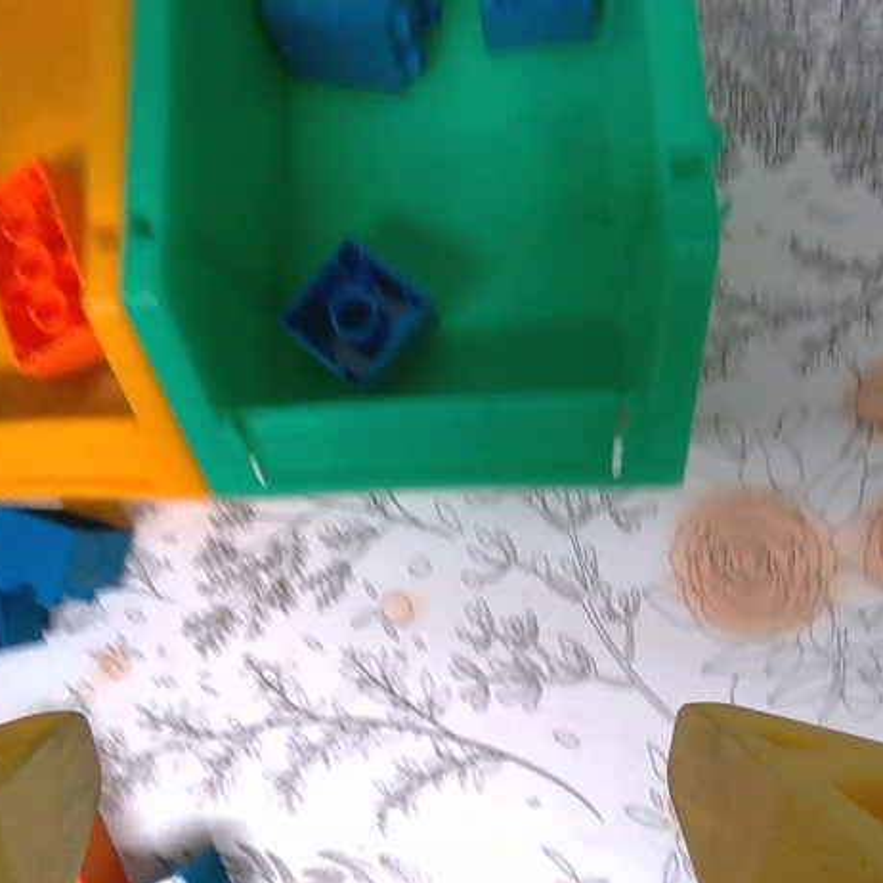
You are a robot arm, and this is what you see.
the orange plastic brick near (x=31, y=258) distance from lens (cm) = 23.8
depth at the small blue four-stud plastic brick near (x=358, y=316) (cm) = 20.8
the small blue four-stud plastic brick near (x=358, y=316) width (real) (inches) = 1.3
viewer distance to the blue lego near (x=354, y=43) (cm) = 21.3
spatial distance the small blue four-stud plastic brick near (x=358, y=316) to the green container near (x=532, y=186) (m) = 0.066
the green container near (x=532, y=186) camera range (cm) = 22.0
